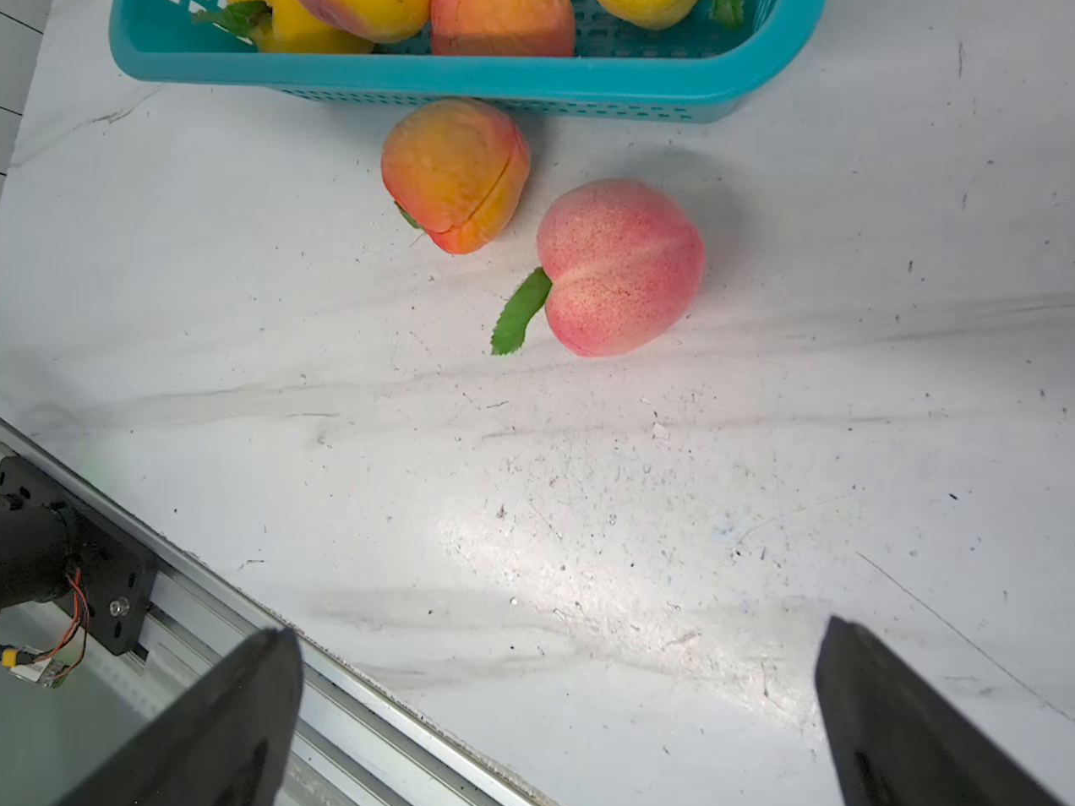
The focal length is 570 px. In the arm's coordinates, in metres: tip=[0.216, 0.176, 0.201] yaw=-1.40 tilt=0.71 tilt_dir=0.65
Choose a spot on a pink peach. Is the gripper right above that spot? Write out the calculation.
Pink peach: pixel (616, 265)
Going straight down, the gripper lands at: (703, 515)
Offset right in the picture ≈ -0.023 m
Offset up in the picture ≈ 0.097 m
Picture right, in the arm's axes = (cos(yaw), sin(yaw)) = (cos(-1.40), sin(-1.40)) = (0.170, -0.985)
Picture up, in the arm's axes = (-sin(yaw), cos(yaw)) = (0.985, 0.170)
Move = offset right · picture right + offset up · picture up = -0.023 · (0.170, -0.985) + 0.097 · (0.985, 0.170) = (0.092, 0.039) m
Goal = tip + move = (0.216, 0.176) + (0.092, 0.039) = (0.308, 0.215) m
Length of the move = √(0.092² + 0.039²) = 0.100 m
Lined up (within 0.02 m)? 0.100 ≥ 0.02, so no
